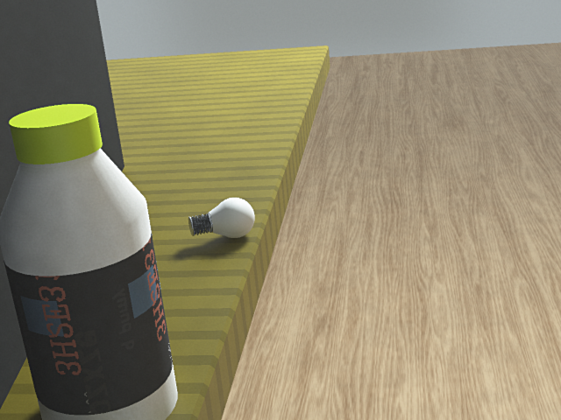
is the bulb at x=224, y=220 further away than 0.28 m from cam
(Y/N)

Y

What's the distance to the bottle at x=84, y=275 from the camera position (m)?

0.282

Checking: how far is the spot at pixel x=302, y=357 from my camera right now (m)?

1.783

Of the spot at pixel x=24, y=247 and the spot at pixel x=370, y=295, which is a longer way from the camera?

spot at pixel x=370, y=295

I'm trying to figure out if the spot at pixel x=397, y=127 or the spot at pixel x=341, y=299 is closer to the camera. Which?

spot at pixel x=341, y=299

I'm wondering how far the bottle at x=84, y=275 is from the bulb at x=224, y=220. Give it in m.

0.188

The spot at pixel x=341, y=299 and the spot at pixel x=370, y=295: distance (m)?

0.073

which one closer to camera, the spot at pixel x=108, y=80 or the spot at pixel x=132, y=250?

spot at pixel x=132, y=250

